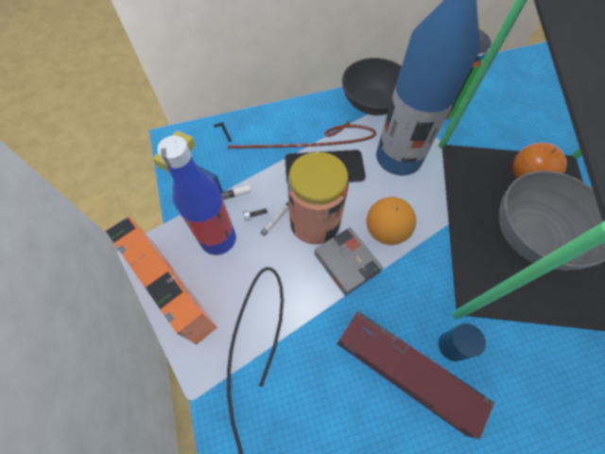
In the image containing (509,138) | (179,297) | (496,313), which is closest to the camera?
(179,297)

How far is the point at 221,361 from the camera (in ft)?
1.612

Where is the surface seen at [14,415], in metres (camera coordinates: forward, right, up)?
(0.487, -0.401, -0.262)

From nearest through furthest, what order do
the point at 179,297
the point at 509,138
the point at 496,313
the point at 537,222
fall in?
the point at 179,297 → the point at 496,313 → the point at 537,222 → the point at 509,138

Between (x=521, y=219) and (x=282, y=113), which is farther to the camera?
(x=282, y=113)

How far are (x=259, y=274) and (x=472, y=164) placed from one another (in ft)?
1.422

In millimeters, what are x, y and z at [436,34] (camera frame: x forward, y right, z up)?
(416, 159, 229)

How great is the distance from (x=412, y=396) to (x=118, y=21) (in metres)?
2.340

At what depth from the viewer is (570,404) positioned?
0.470 metres

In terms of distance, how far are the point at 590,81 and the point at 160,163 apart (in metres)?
0.599

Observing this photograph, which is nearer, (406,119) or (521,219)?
(406,119)

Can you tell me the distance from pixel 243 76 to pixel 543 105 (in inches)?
28.30

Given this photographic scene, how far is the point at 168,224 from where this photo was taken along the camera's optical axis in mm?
588

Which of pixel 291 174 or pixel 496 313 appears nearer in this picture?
pixel 291 174

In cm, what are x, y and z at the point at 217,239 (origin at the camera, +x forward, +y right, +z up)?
(51.7, -12.5, -1.9)

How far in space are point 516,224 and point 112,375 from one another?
0.872 meters

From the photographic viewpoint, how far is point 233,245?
567 mm

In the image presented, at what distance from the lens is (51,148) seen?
1551 millimetres

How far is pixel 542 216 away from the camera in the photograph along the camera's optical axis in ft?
1.920

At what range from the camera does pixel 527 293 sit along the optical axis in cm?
53.2

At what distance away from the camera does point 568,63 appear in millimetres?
343

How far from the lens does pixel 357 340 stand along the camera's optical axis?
0.468 metres

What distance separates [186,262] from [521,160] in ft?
1.895
